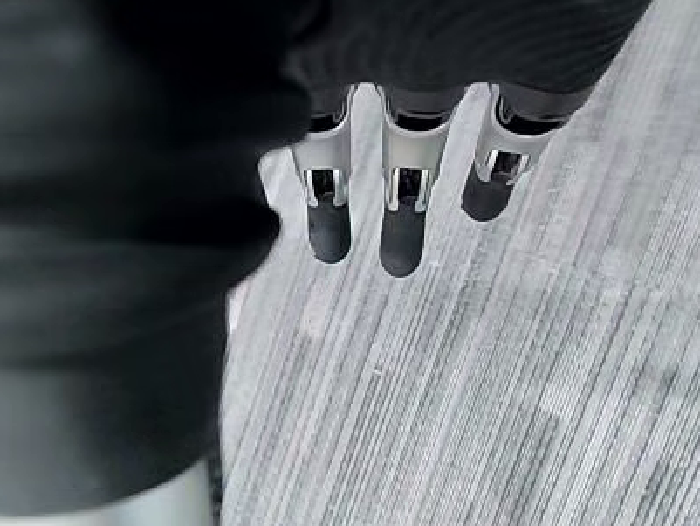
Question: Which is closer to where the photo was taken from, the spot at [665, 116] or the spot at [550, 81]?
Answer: The spot at [550, 81] sits closer.

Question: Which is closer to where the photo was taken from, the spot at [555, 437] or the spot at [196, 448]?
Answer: The spot at [196, 448] sits closer.

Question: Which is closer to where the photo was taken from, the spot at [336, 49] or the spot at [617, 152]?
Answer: The spot at [336, 49] sits closer.

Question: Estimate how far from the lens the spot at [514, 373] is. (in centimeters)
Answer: Around 53.6 centimetres.

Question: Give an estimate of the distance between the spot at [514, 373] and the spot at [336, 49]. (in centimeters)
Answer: Roughly 51.4 centimetres.

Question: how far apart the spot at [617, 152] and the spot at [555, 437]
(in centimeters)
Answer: It's about 29.2 centimetres.

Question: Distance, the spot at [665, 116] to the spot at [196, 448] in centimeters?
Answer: About 57.2 centimetres.

